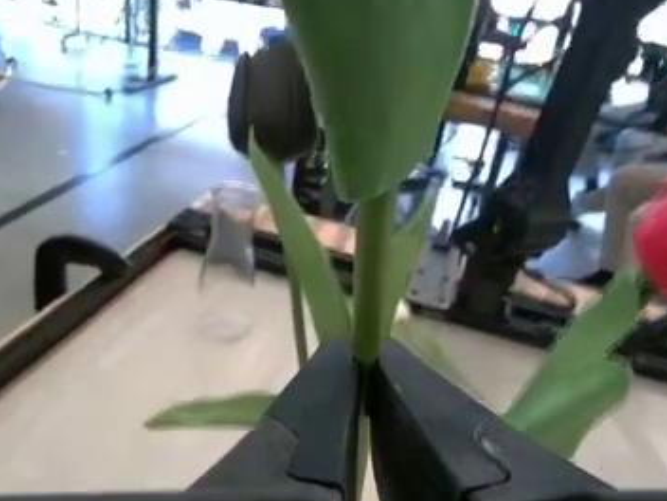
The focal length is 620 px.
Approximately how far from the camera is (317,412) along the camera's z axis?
0.248ft

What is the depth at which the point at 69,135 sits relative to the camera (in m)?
3.324

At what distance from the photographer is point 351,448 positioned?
0.227 ft

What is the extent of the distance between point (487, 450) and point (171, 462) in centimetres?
42.5

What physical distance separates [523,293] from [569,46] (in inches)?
11.13

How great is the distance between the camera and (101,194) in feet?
9.071

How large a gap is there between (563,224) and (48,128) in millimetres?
3407

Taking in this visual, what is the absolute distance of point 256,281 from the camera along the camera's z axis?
68.9 centimetres

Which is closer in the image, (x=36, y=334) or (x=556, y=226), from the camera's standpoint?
(x=36, y=334)

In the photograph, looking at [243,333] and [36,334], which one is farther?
[243,333]

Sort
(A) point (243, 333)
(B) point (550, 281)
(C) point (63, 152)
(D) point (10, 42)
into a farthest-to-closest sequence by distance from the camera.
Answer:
(D) point (10, 42)
(C) point (63, 152)
(B) point (550, 281)
(A) point (243, 333)

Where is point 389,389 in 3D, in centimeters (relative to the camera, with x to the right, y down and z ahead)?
(0.8, 1.9, 8.5)

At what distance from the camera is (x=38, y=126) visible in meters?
3.400

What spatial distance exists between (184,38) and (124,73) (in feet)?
1.695

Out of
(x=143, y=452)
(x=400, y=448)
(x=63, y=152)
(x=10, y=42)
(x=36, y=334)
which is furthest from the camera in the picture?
(x=10, y=42)

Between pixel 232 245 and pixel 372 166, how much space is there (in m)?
0.483

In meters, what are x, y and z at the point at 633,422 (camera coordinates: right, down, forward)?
(0.279, 0.160, 0.580)

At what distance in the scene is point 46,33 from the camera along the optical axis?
4.327m

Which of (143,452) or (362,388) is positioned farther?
(143,452)

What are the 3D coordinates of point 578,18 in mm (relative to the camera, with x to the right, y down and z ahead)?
(201, -191, 516)

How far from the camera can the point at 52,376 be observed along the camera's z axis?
50.2 cm

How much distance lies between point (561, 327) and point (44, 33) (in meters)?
4.635

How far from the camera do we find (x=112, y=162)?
310.3 centimetres
